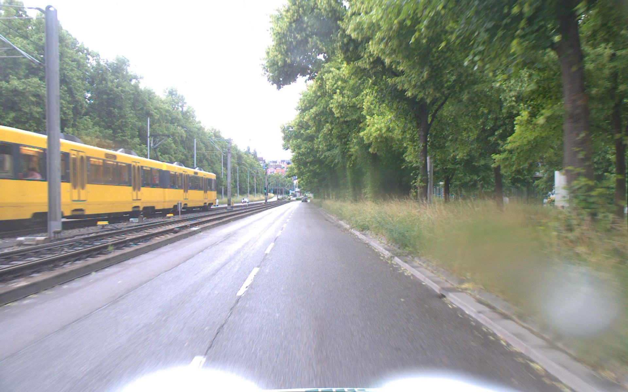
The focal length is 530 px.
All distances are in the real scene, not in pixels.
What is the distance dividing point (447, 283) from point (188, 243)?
31.6 feet

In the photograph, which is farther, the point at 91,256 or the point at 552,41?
the point at 91,256

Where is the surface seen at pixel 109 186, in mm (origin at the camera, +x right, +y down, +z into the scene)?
(-10219, -292, 25756)

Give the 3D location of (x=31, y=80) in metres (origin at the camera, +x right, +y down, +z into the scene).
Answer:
(-22.38, -8.32, 41.14)

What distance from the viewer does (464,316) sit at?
270 inches

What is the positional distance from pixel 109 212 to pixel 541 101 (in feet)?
65.8

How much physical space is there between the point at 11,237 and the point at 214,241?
720 cm

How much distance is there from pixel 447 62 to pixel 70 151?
1680cm

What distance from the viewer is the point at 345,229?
24412 mm

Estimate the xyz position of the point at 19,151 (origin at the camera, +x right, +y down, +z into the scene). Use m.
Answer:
(-12.51, -1.64, 22.05)

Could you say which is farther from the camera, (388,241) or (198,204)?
(198,204)

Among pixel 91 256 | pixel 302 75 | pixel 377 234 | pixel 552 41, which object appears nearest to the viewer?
pixel 552 41

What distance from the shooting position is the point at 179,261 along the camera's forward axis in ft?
39.1

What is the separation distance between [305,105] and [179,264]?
1771 cm

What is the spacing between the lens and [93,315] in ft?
21.5

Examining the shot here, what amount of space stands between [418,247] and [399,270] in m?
1.06

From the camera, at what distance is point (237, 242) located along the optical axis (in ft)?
56.0

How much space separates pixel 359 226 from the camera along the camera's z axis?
72.6ft

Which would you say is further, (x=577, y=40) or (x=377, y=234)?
(x=377, y=234)

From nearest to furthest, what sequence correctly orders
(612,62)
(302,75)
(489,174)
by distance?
(612,62)
(302,75)
(489,174)

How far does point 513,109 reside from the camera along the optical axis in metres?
23.3

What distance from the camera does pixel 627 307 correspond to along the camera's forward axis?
4056 mm

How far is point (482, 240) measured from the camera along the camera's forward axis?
10000 millimetres
